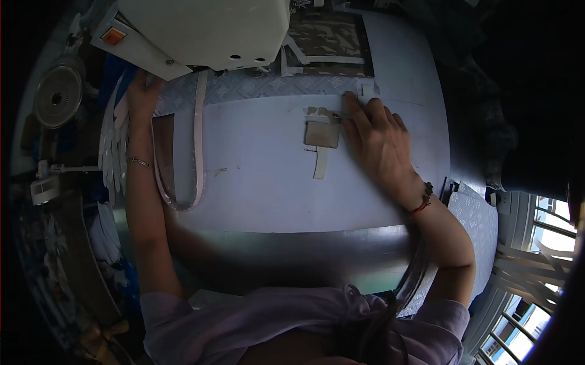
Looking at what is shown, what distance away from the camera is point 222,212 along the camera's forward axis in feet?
0.957

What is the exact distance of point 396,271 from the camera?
0.296 meters

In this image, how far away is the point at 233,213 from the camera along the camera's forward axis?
291 millimetres

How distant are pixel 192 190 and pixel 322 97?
25.3 centimetres

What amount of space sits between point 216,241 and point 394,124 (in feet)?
1.108

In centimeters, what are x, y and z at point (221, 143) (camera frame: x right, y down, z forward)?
(-12.1, -6.2, 27.9)

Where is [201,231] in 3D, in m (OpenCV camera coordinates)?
(-0.170, 0.088, 0.296)

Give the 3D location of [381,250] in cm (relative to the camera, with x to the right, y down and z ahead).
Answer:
(14.8, 12.1, 29.2)

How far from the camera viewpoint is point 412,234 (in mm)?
288

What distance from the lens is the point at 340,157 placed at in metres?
0.275

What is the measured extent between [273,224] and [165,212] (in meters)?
0.219

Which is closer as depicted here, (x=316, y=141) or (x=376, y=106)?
(x=376, y=106)

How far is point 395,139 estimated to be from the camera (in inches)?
8.78

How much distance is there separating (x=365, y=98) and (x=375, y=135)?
8.3cm

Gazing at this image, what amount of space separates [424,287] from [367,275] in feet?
0.460

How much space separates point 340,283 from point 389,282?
0.105 meters

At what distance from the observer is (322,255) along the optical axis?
0.293 m

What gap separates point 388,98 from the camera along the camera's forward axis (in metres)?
0.264

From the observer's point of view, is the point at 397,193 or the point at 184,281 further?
the point at 184,281

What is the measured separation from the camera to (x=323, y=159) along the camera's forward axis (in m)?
0.276

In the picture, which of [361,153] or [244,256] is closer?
[361,153]
